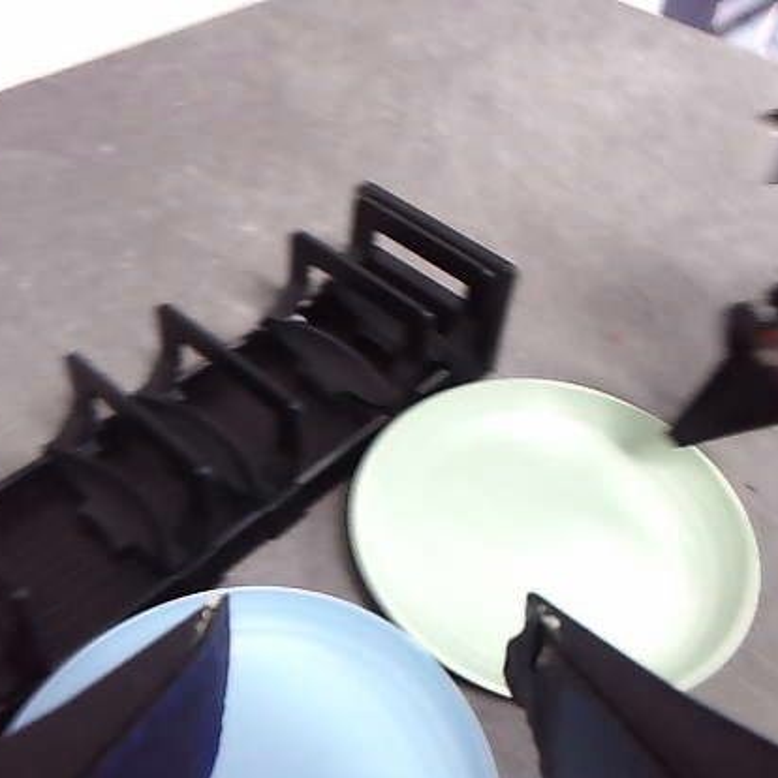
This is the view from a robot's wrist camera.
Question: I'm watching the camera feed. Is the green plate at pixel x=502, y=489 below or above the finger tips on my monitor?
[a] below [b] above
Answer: b

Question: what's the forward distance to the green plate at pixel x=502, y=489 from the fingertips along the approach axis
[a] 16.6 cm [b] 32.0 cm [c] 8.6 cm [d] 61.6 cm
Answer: b

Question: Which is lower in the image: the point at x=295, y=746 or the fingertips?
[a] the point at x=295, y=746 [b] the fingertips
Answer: a

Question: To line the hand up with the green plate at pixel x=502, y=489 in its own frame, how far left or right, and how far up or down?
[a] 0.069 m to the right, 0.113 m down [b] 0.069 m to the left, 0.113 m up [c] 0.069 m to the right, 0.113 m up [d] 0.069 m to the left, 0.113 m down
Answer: a

